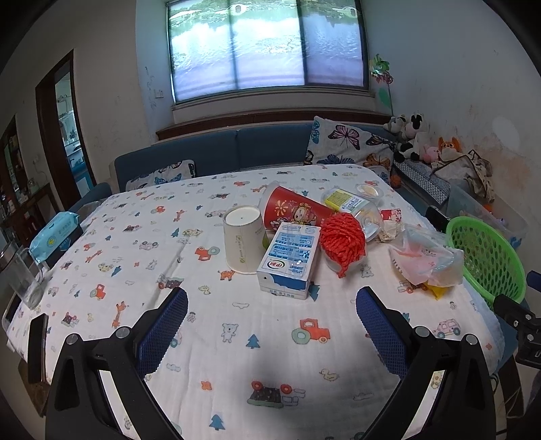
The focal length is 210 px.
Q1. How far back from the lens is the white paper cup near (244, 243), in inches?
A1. 10.7 in.

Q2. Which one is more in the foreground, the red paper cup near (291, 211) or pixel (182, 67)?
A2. The red paper cup near (291, 211).

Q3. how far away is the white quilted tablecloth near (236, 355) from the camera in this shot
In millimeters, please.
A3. 199 mm.

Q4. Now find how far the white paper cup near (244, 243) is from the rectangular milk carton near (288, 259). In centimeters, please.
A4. 6.2 cm.

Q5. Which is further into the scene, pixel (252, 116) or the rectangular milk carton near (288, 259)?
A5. Pixel (252, 116).

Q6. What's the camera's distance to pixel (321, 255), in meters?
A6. 0.318 m.

